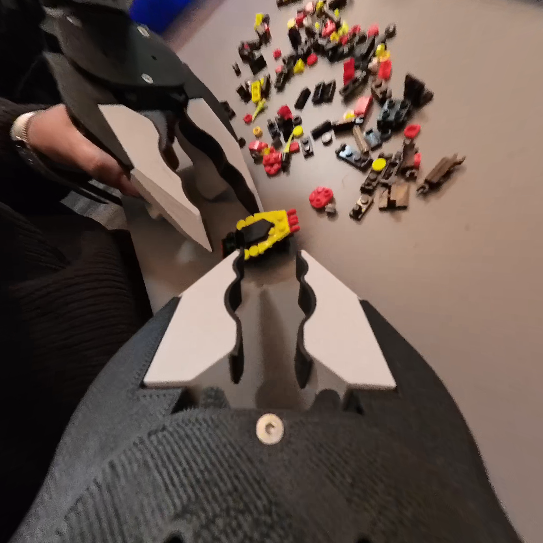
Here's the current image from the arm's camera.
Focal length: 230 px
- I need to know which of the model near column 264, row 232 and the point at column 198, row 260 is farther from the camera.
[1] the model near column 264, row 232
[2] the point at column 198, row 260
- 2
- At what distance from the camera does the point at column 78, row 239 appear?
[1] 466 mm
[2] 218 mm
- 2
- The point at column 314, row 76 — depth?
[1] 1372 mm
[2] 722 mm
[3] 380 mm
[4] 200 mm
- 4
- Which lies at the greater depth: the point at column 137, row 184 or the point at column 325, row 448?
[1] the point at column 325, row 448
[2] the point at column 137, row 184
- 2
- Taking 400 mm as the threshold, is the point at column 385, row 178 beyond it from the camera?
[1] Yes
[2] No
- 2
